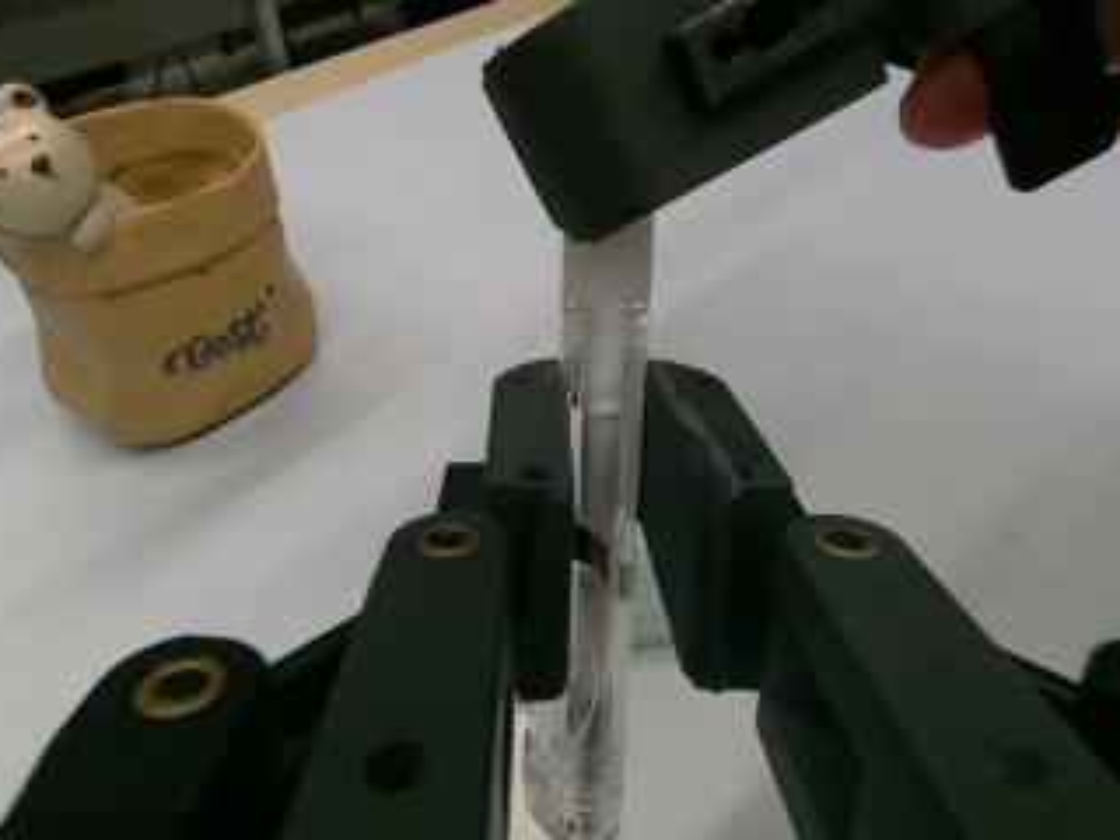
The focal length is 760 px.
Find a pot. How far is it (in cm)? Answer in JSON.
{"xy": [166, 285], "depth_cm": 20.5}
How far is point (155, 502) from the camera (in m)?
0.226
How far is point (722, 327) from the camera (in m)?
0.278
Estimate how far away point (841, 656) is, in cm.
6.0
